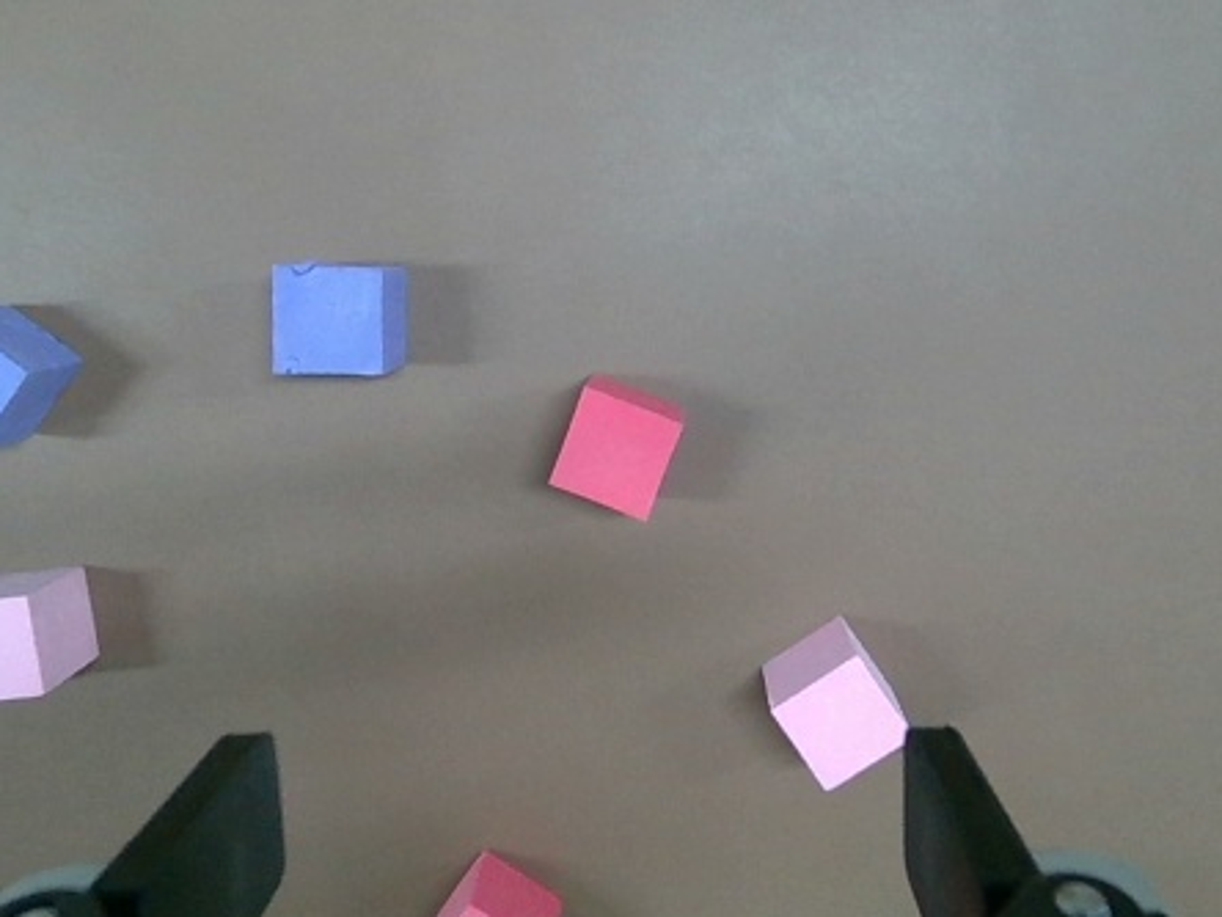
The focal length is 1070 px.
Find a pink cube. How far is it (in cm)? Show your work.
Location: (832, 698)
Opposite edges: (796, 647), (874, 764)
Span in the image = sqrt((874 - 796)^2 + (764 - 647)^2) = 141 px
Actual span ≈ 8.0 cm
Depth = focal length * actual span / span in the image = 1070 * 8.0 / 141 = 60.7 cm
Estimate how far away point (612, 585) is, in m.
0.660
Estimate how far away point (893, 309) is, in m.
0.640
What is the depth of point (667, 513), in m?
0.655
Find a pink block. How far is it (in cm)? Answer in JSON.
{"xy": [6, 640], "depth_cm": 60.0}
